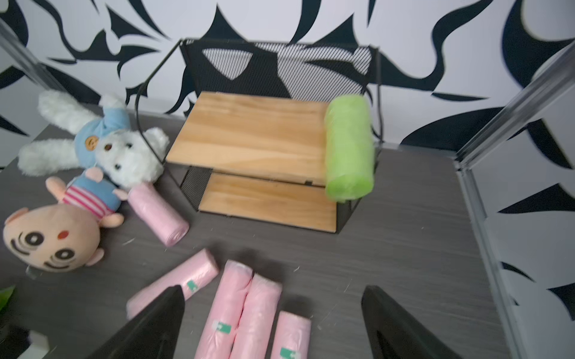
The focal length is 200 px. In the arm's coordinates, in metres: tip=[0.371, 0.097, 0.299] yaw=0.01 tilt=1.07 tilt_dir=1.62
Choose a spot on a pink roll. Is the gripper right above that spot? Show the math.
Pink roll: pixel (166, 223)
Spot straight below the gripper: (288, 318)
Gap right in the picture ≈ -0.224 m
Gap up in the picture ≈ 0.138 m
Picture right, in the arm's axes = (cos(yaw), sin(yaw)) = (cos(0.01), sin(0.01)) = (1.000, 0.010)
Picture up, in the arm's axes = (-sin(yaw), cos(yaw)) = (-0.010, 1.000)
Move = gap right × picture right + gap up × picture up = -0.224 × (1.000, 0.010) + 0.138 × (-0.010, 1.000) = (-0.225, 0.136) m
Target = tip + move = (0.371, 0.097) + (-0.225, 0.136) = (0.146, 0.233) m
Length of the move = √((-0.225)² + 0.136²) = 0.263 m
Lined up (within 0.02 m)? 0.263 ≥ 0.02, so no
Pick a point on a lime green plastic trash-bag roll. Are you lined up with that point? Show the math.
Lime green plastic trash-bag roll: pixel (350, 151)
Spot straight below the gripper: (288, 318)
Gap right in the picture ≈ 0.075 m
Gap up in the picture ≈ 0.140 m
Picture right, in the arm's axes = (cos(yaw), sin(yaw)) = (cos(0.01), sin(0.01)) = (1.000, 0.010)
Picture up, in the arm's axes = (-sin(yaw), cos(yaw)) = (-0.010, 1.000)
Move = gap right × picture right + gap up × picture up = 0.075 × (1.000, 0.010) + 0.140 × (-0.010, 1.000) = (0.074, 0.141) m
Target = tip + move = (0.371, 0.097) + (0.074, 0.141) = (0.445, 0.238) m
Length of the move = √(0.074² + 0.141²) = 0.159 m
Lined up (within 0.02 m)? 0.159 ≥ 0.02, so no
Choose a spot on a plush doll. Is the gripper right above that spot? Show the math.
Plush doll: pixel (51, 234)
Spot straight below the gripper: (288, 318)
Gap right in the picture ≈ -0.381 m
Gap up in the picture ≈ 0.102 m
Picture right, in the arm's axes = (cos(yaw), sin(yaw)) = (cos(0.01), sin(0.01)) = (1.000, 0.010)
Picture up, in the arm's axes = (-sin(yaw), cos(yaw)) = (-0.010, 1.000)
Move = gap right × picture right + gap up × picture up = -0.381 × (1.000, 0.010) + 0.102 × (-0.010, 1.000) = (-0.382, 0.098) m
Target = tip + move = (0.371, 0.097) + (-0.382, 0.098) = (-0.011, 0.195) m
Length of the move = √((-0.382)² + 0.098²) = 0.394 m
Lined up (within 0.02 m)? 0.394 ≥ 0.02, so no
